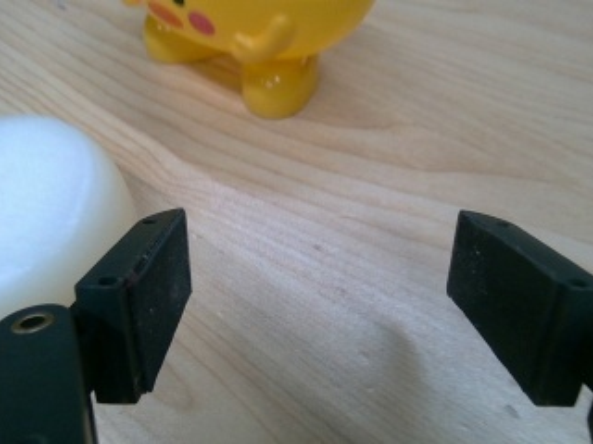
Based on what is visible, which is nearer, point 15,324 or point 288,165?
point 15,324

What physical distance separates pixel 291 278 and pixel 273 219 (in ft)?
0.077

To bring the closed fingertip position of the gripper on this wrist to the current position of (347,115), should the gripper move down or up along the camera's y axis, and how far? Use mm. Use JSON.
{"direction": "up", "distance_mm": 51}

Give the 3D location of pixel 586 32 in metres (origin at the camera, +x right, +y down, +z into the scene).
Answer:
(0.146, -0.095, 0.204)

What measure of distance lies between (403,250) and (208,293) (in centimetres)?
6.5

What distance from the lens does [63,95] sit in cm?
17.4

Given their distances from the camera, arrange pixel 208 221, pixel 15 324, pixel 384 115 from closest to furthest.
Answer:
pixel 15 324 → pixel 208 221 → pixel 384 115

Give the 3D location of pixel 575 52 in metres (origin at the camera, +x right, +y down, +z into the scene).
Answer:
(0.134, -0.082, 0.196)

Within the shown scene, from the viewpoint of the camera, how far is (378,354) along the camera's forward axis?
11.8cm

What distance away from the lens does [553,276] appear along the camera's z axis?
70 mm

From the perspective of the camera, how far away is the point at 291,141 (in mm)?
161

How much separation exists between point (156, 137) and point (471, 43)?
0.156 metres

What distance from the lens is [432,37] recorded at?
20.0 cm

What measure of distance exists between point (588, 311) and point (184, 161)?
0.132 metres

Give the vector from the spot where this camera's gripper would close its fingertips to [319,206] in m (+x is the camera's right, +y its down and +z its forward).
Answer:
(0.002, -0.012, 0.032)

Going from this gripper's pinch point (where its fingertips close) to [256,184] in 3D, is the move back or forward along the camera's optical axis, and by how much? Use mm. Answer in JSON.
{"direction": "forward", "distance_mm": 37}

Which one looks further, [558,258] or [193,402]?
[193,402]

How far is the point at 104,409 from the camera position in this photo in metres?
0.108

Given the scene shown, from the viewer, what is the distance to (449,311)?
12.5cm

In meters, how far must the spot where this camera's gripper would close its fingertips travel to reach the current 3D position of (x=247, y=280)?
0.030

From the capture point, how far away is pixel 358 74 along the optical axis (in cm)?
18.3

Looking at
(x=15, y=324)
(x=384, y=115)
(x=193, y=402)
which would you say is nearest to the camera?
(x=15, y=324)

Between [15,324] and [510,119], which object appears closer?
[15,324]

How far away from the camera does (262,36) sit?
130mm

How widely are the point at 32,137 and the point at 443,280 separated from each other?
5.12 inches

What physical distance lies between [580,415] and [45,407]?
0.115 meters

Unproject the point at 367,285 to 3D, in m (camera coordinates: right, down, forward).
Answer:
(0.023, 0.020, 0.129)
